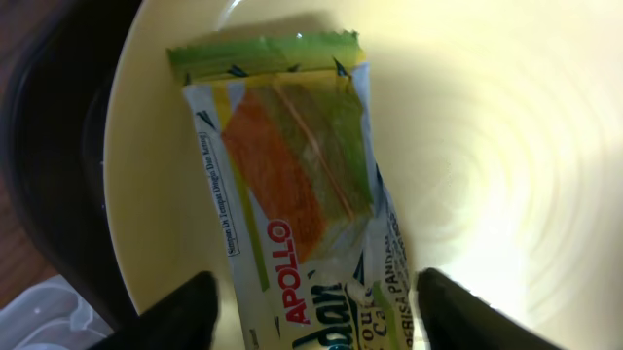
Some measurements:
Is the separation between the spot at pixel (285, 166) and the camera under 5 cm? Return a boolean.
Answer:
false
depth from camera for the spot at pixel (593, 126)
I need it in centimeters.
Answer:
That's 9.3 cm.
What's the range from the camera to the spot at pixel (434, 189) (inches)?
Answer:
3.9 in or so.
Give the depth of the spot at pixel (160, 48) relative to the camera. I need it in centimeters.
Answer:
8.2 cm from the camera.
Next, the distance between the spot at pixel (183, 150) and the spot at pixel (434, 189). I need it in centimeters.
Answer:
Around 7.8 cm, point to point.
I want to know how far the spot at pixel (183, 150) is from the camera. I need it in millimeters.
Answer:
Somewhere near 93 mm.
